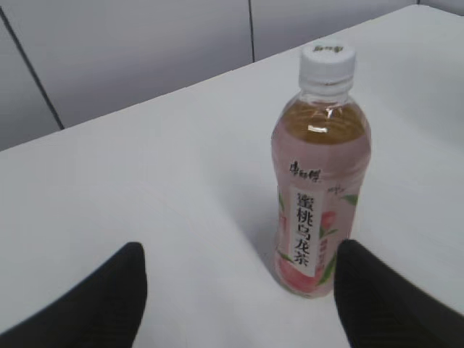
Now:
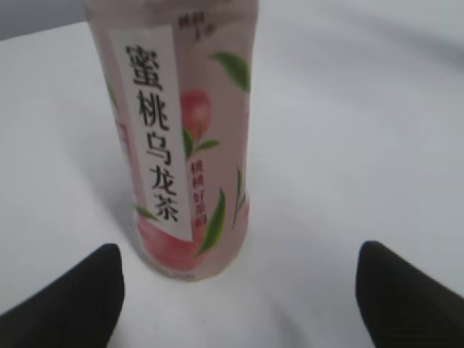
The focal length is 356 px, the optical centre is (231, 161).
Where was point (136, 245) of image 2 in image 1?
[270, 269]
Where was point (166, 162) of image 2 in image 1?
[306, 238]
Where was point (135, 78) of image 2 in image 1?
[298, 203]
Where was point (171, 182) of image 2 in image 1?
[307, 247]
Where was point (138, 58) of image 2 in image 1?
[302, 198]
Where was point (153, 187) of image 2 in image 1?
[295, 247]
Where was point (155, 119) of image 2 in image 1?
[305, 220]
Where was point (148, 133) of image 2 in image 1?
[299, 225]
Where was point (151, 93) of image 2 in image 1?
[306, 210]
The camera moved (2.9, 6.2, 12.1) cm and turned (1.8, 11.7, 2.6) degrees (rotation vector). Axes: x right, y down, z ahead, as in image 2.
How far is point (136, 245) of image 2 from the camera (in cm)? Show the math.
Same point in image 1: (270, 269)
Lens distortion: small
With the camera's turn undone = (270, 269) rotated by (-1.8, -11.7, -2.6) degrees = (202, 281)
Shift in x = 202 - 136 = 66 px
Pixels from centre = 202 - 231 = -29 px
Depth = (focal length · move right - pixels from centre · move ahead) / shift = (356 · 2.9 - (-29) · 12.1) / 66 = (1032.4 - (-350.9)) / 66 = 1383.3 / 66 = 21.0 cm
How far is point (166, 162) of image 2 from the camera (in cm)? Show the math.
Same point in image 1: (306, 238)
Lens distortion: small
With the camera's turn undone = (306, 238) rotated by (-1.8, -11.7, -2.6) degrees = (236, 246)
Shift in y = 246 - 162 = 84 px
Pixels from centre = 246 - 161 = 85 px
Depth = (focal length · move down - pixels from centre · move ahead) / shift = (356 · 6.2 - 85 · 12.1) / 84 = (2207.2 - 1028.5) / 84 = 1178.7 / 84 = 14.0 cm
